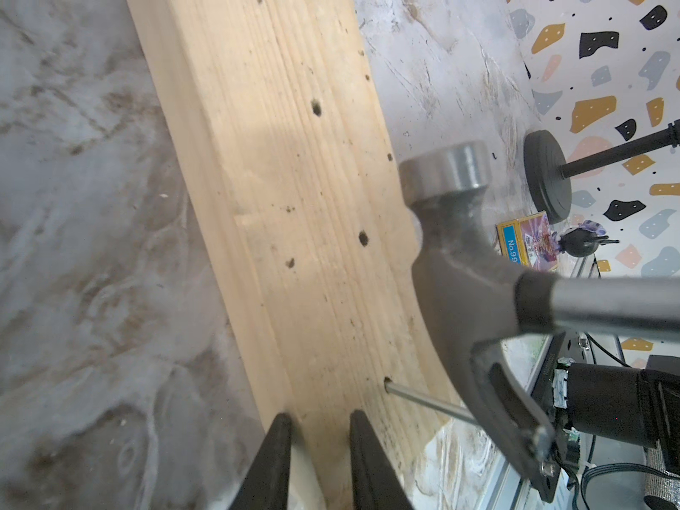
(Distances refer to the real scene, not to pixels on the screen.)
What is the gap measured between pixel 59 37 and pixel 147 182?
0.050m

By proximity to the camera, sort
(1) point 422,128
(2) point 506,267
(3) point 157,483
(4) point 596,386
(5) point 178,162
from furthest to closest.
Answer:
1. (4) point 596,386
2. (1) point 422,128
3. (5) point 178,162
4. (3) point 157,483
5. (2) point 506,267

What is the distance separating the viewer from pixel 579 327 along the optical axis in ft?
0.200

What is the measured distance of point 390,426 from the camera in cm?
10.7

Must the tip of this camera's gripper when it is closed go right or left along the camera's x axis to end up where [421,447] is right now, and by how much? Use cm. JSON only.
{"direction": "right", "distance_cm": 4.0}

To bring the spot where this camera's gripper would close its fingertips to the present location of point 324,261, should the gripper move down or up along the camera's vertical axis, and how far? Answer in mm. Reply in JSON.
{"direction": "up", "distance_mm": 51}

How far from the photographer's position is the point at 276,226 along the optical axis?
0.307ft

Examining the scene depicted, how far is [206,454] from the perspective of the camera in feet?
0.329

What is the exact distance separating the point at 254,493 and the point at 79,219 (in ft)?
0.307

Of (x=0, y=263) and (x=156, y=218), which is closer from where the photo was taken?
(x=0, y=263)

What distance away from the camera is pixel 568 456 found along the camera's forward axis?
0.972 feet

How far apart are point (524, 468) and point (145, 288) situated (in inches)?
4.79

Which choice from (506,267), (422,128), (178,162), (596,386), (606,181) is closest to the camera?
(506,267)

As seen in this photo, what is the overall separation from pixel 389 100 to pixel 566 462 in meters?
0.360

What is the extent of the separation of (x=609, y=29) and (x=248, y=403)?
0.619 m

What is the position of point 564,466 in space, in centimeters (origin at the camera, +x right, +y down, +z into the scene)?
(22.1, 19.7, 29.5)

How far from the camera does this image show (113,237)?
93 millimetres

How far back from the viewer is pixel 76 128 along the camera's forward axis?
9.1cm

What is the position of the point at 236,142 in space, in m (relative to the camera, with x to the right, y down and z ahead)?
(-0.033, -0.034, 0.091)

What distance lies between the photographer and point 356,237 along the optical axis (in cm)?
11.5

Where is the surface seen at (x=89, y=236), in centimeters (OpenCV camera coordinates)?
(-8.3, -0.6, 8.9)

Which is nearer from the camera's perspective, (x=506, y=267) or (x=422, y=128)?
(x=506, y=267)

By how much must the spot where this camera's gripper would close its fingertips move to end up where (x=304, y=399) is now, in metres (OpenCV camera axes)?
(-0.004, -0.012, -0.007)

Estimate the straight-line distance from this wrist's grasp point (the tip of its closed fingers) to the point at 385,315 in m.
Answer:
0.046

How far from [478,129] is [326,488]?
317mm

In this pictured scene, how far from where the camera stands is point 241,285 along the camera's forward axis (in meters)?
0.094

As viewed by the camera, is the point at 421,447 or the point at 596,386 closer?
the point at 421,447
